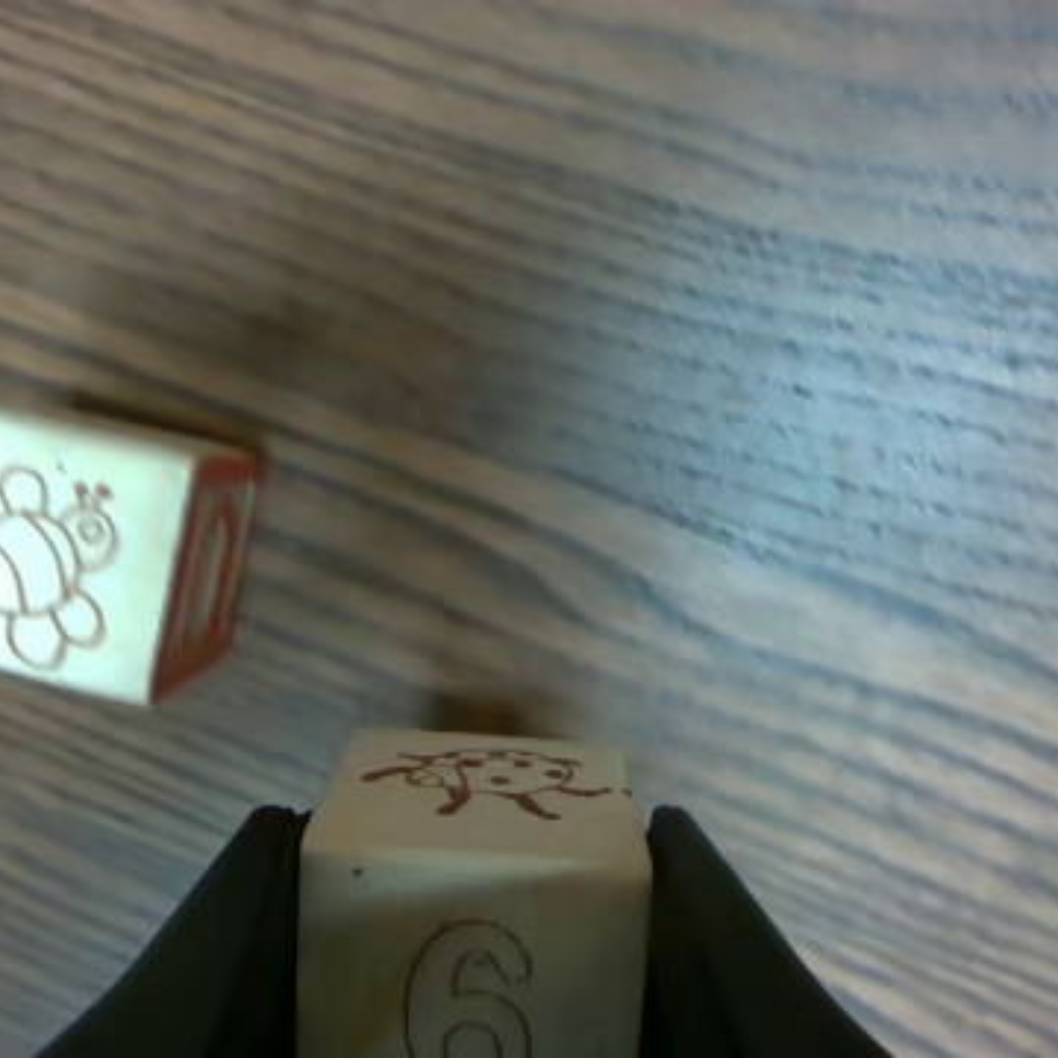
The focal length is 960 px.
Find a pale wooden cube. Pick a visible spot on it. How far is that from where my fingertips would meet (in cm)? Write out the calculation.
Where the fingertips would meet: pixel (437, 868), depth ≈ 9.5 cm
Pale wooden cube: pixel (474, 850), depth ≈ 8.1 cm
Forward = object depth - fingertip depth = 8.1 - 9.5 = -1.4 cm
Right of the fingertips ≈ 0.3 cm
Down from the fingertips ≈ -0.6 cm
Straight-line distance = √(forward² + right² + down²) = √((-1.4)² + 0.3² + (-0.6)²) = 1.6 cm
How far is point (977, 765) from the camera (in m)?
0.13
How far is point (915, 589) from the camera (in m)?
0.13
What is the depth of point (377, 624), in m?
0.14
